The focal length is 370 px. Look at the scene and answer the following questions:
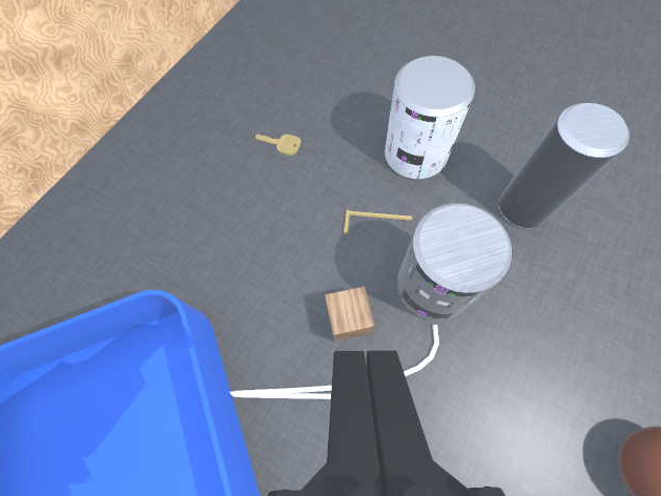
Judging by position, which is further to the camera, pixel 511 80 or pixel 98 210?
pixel 511 80

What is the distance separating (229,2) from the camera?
0.70 m

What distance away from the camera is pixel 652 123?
1.473ft

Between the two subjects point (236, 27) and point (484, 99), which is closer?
point (484, 99)

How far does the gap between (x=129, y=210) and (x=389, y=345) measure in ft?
1.08

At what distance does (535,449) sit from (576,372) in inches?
3.18

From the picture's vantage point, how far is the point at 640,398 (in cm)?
33.5

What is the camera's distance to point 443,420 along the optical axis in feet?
1.10

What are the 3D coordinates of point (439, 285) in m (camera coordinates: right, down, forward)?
(0.081, 0.028, 0.275)

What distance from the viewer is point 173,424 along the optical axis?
0.34 metres

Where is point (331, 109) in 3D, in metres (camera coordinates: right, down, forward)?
(0.001, -0.177, 0.478)

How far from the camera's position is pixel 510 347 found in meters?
0.36

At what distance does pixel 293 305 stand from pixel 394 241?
0.13 meters

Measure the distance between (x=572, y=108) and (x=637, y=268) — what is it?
7.82 inches

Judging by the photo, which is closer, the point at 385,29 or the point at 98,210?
the point at 98,210

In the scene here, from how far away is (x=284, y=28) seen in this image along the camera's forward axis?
21.21 inches

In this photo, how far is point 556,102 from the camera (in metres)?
0.47
